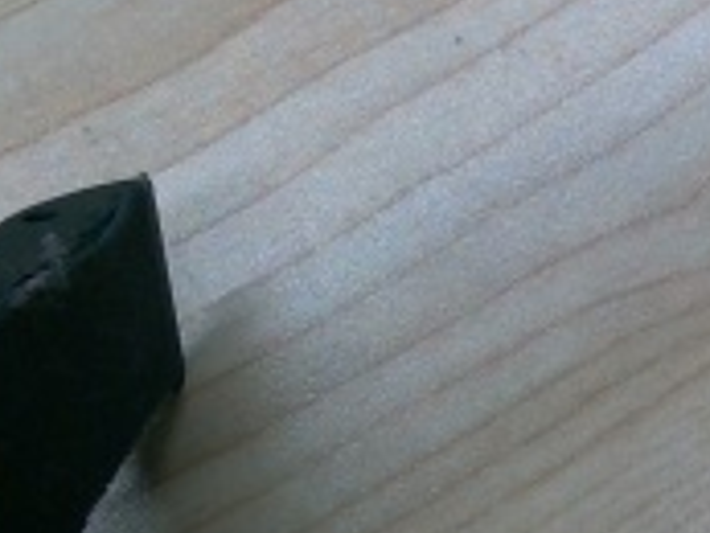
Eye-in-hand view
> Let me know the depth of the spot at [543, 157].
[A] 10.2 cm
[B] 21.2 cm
A
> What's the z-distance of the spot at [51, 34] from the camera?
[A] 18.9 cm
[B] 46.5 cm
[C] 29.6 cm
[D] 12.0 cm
D
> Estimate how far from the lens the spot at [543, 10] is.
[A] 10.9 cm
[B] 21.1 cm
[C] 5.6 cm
A
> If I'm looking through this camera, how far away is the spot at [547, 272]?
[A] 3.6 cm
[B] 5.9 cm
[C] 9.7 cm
C
